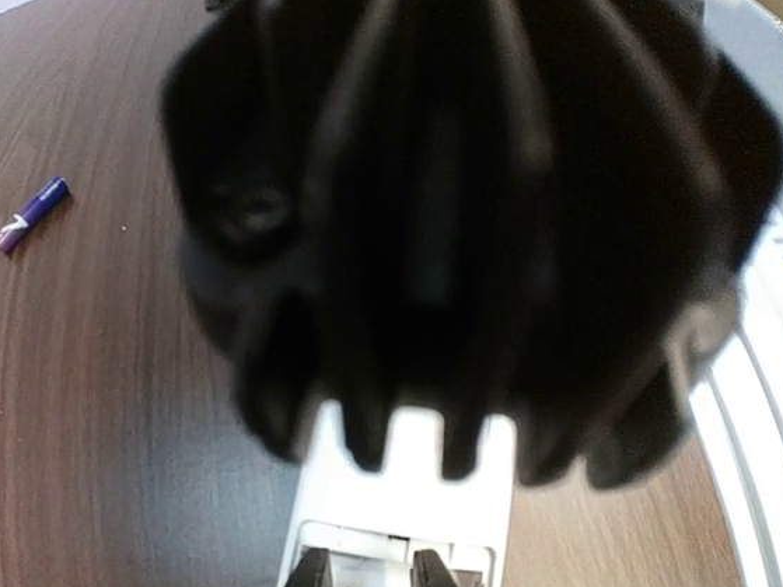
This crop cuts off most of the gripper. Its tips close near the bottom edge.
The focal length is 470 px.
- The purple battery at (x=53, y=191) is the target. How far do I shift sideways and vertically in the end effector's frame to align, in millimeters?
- left 144mm, up 69mm
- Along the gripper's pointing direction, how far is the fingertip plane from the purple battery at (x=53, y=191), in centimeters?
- 12cm
